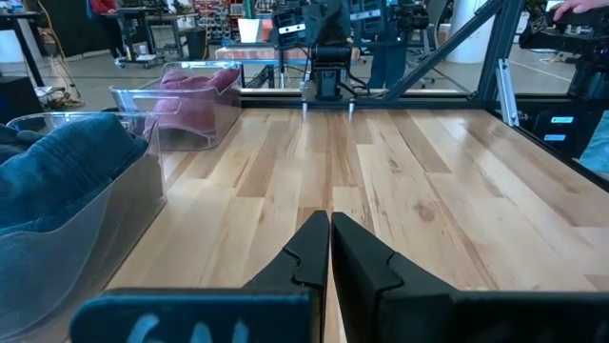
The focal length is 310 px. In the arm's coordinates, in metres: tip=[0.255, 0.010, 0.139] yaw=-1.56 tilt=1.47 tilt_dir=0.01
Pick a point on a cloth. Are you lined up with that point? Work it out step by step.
Cloth: pixel (53, 177)
Spot straight below the gripper: below the picture
Offset right in the picture ~ -0.208 m
Offset up in the picture ~ 0.121 m
Picture right, in the arm's axes = (cos(yaw), sin(yaw)) = (cos(-1.56), sin(-1.56)) = (0.011, -1.000)
Picture up, in the arm's axes = (-sin(yaw), cos(yaw)) = (1.000, 0.011)
Move = offset right * picture right + offset up * picture up = -0.208 * (0.011, -1.000) + 0.121 * (1.000, 0.011) = (0.119, 0.209) m
Goal = tip + move = (0.255, 0.010) + (0.119, 0.209) = (0.374, 0.219) m
Distance to move = sqrt(0.119**2 + 0.209**2) = 0.241 m
Lined up (within 0.02 m)? 0.241 >= 0.02, so no
